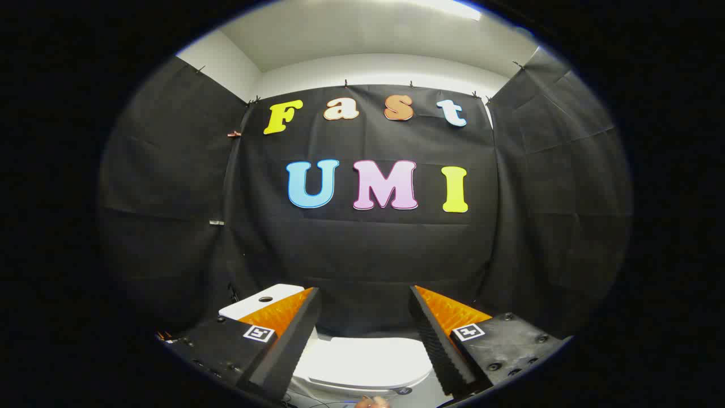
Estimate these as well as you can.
From where the picture was taken, the spot at pixel 324,274 is about 36 inches away.
Of the pair the spot at pixel 397,75 and the spot at pixel 294,255, the one farther out is the spot at pixel 397,75.
The spot at pixel 329,151 is at a depth of 41 inches.
The spot at pixel 416,222 lies at roughly 36 inches from the camera.
